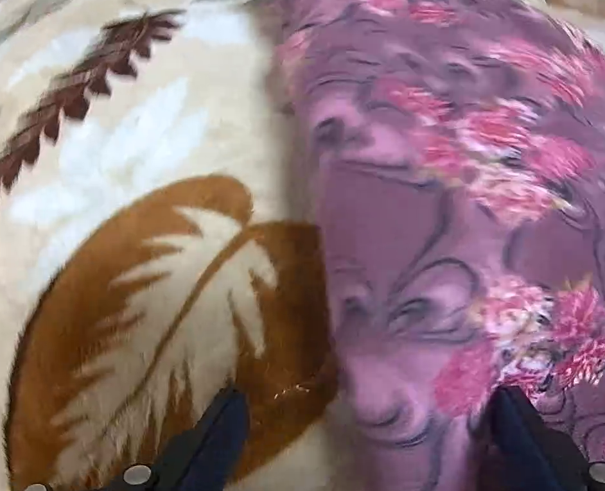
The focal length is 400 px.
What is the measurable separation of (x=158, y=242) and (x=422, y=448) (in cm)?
11.0

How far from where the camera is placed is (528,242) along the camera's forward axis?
9.3 centimetres

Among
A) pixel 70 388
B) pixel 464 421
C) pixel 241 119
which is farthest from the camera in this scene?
pixel 241 119

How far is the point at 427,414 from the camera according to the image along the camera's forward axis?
0.076 m

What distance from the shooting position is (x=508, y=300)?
86 mm

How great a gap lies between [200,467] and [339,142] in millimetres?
90

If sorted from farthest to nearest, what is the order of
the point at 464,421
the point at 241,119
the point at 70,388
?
the point at 241,119 > the point at 70,388 > the point at 464,421

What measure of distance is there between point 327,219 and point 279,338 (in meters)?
0.042

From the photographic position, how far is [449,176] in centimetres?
10.1

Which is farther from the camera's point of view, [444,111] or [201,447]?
[444,111]

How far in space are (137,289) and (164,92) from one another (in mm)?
104

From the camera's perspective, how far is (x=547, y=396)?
3.41 inches

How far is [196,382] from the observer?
0.375ft

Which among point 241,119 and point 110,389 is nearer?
point 110,389

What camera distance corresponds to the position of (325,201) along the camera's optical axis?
0.103 m

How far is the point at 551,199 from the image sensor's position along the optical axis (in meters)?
0.100

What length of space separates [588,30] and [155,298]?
38.2 cm

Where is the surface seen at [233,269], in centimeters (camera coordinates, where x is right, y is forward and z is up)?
(-2.3, 13.2, -0.8)

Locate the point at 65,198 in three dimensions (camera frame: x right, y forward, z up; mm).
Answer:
(-104, 149, 23)

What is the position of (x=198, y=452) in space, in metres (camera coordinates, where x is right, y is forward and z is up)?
(-0.025, 0.077, -0.044)

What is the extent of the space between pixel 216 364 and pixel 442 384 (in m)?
0.070

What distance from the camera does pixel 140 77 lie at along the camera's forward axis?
7.30 inches
